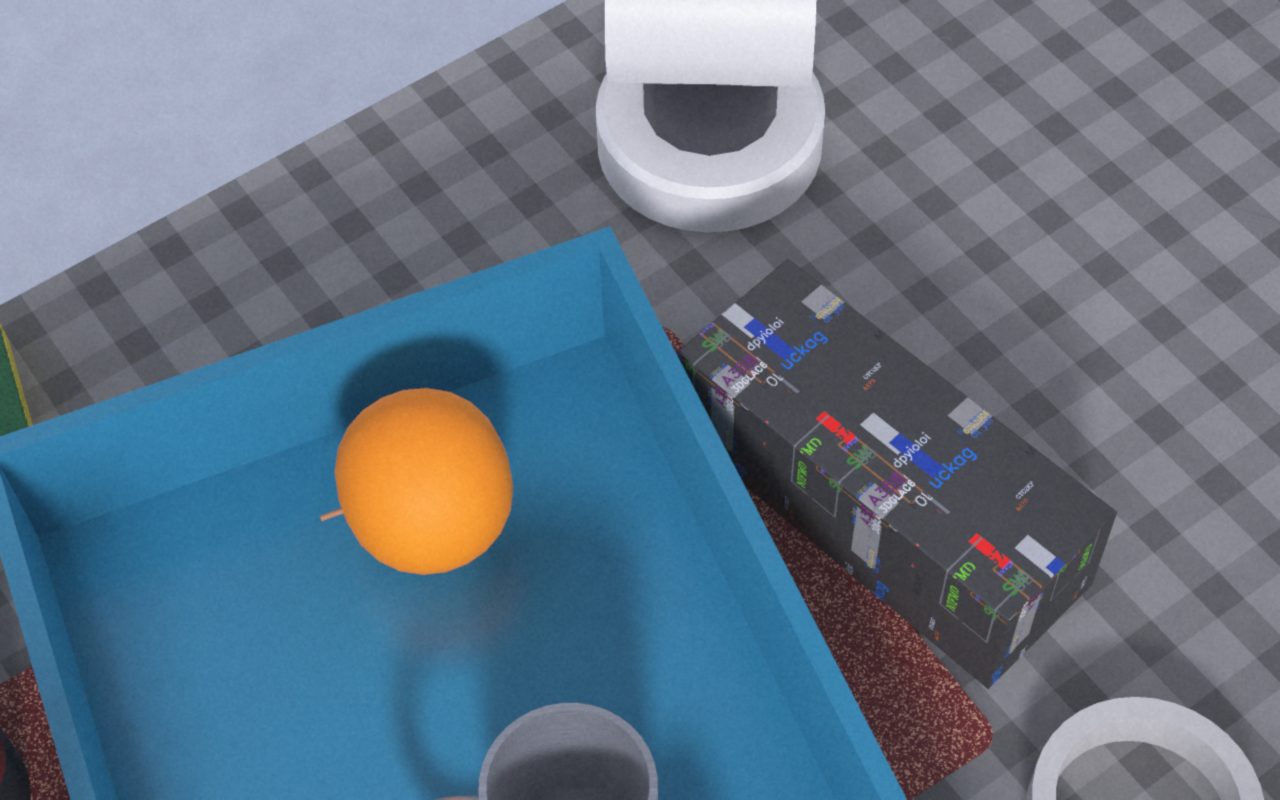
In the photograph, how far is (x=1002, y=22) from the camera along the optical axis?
1132 mm

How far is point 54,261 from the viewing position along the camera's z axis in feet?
6.105

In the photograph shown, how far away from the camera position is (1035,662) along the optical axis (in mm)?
929

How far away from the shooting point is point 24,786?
0.894m

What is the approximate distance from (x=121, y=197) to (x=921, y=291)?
1.060m

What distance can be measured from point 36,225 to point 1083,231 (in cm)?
112.7

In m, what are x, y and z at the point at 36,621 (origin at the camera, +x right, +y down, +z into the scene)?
(-0.248, 0.091, 0.865)

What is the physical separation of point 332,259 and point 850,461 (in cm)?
30.3

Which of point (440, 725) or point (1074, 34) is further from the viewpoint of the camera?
point (1074, 34)

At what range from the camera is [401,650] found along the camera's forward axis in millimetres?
935

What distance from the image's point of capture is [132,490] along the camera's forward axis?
38.16 inches

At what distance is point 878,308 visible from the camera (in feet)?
3.389

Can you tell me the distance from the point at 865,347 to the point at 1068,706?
180mm

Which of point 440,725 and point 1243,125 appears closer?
point 440,725

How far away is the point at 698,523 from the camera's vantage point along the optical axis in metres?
0.965

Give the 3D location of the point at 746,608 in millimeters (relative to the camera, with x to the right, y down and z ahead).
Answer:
(47, 92, 929)

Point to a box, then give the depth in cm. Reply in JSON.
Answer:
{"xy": [896, 472], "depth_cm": 90.2}

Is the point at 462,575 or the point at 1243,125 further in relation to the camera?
the point at 1243,125
